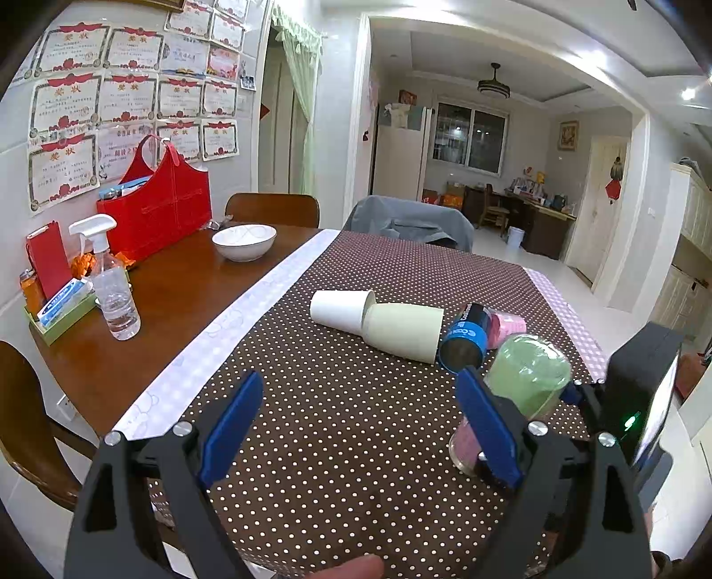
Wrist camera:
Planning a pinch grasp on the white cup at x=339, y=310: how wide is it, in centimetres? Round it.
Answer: About 6 centimetres.
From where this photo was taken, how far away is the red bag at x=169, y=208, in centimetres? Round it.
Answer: The red bag at x=169, y=208 sits about 66 centimetres away.
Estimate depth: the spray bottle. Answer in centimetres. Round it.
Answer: That's 33 centimetres.
